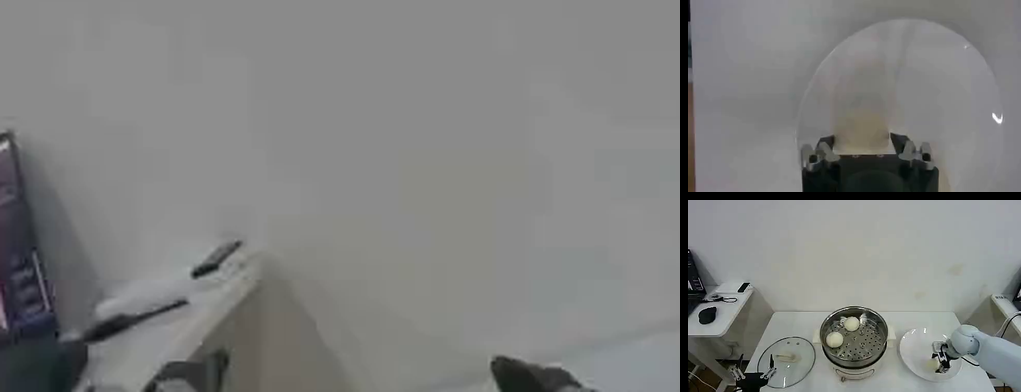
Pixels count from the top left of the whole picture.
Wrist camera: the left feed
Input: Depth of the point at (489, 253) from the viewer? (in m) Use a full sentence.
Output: Seen from the camera, the point at (489, 253) lies at a depth of 0.673 m.
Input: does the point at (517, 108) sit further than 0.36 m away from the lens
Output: yes
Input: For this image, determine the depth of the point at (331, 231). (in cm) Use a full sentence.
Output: The point at (331, 231) appears at a camera distance of 71.0 cm.
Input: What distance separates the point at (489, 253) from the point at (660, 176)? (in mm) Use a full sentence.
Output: From the point at (489, 253) to the point at (660, 176) it is 173 mm.
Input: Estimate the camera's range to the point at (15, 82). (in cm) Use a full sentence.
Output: The point at (15, 82) lies at roughly 77.4 cm from the camera.
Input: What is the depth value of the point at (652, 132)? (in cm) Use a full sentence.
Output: From the viewpoint of this photo, the point at (652, 132) is 60.8 cm away.
